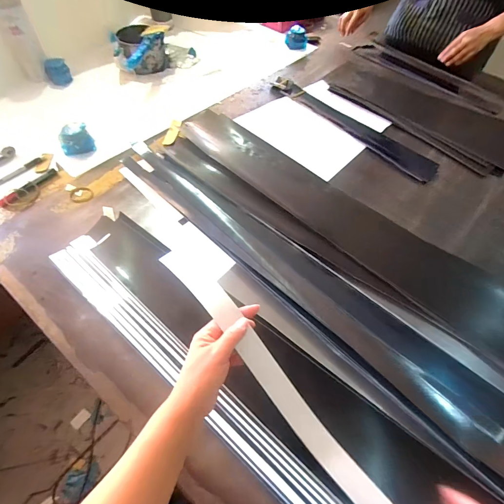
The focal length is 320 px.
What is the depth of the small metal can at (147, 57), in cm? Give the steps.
Endpoints: (118, 45), (165, 45)
Physical size ≈ 13.9 cm
Size in the image = 165 − 118 = 47 px
Depth = focal length × physical size ÷ size in the image = 320 × 13.9 ÷ 47 = 94.6 cm
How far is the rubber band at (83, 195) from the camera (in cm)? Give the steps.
Endpoints: (69, 196), (94, 194)
Physical size ≈ 5.6 cm
Size in the image = √((94 − 69)² + (196 − 194)²) = 25 px
Depth = focal length × physical size ÷ size in the image = 320 × 5.6 ÷ 25 = 71.7 cm
